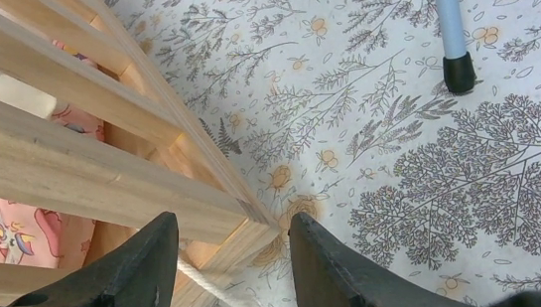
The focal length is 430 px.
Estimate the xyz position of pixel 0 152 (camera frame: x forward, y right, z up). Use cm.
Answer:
(12.0, -8.0, 0.0)

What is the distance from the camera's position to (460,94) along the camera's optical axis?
12.70 inches

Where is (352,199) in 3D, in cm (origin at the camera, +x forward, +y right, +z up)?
(33.6, 6.3, -3.5)

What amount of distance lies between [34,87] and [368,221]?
0.784ft

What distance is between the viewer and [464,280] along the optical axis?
0.926 ft

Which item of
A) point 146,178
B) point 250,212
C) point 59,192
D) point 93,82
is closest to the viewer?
point 59,192

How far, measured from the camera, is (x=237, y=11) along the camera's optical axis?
1.526 ft

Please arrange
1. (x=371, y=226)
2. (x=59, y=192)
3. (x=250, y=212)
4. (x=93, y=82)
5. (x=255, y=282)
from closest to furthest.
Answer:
(x=59, y=192), (x=93, y=82), (x=250, y=212), (x=371, y=226), (x=255, y=282)

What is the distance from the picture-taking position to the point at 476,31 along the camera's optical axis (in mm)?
332

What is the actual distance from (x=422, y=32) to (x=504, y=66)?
0.223 ft

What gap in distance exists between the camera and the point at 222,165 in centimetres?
27.4

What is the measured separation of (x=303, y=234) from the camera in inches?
4.77

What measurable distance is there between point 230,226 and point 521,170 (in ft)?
0.640

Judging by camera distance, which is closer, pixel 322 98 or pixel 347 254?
pixel 347 254

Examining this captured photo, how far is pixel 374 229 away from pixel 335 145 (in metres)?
0.076

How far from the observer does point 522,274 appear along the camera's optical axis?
0.269 meters

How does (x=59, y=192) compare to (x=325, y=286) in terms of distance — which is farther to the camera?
(x=59, y=192)

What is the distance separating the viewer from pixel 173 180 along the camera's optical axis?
7.38 inches

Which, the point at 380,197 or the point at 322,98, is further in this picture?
the point at 322,98

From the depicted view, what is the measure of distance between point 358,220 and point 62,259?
8.20 inches

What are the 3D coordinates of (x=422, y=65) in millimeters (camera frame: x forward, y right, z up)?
(344, 116, 68)

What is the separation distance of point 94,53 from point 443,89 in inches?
10.08

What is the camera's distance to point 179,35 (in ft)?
1.642
